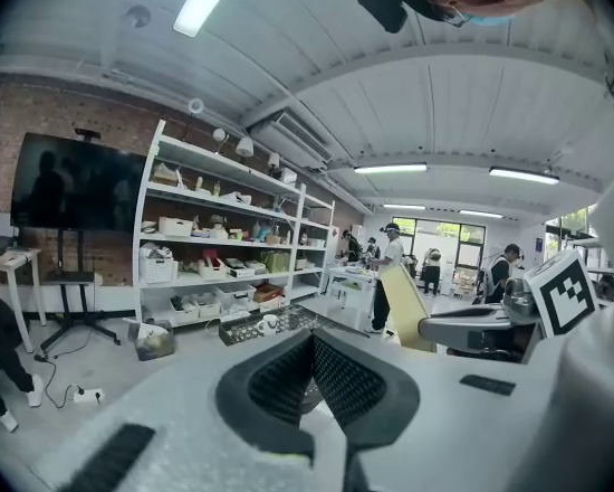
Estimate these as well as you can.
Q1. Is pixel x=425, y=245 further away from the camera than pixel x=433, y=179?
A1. yes

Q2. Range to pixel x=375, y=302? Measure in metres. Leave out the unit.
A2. 2.20

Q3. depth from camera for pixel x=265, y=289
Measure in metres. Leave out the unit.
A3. 2.66

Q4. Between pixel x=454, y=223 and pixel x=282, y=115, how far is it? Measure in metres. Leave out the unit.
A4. 6.73

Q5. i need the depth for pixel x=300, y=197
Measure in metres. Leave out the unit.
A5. 2.65

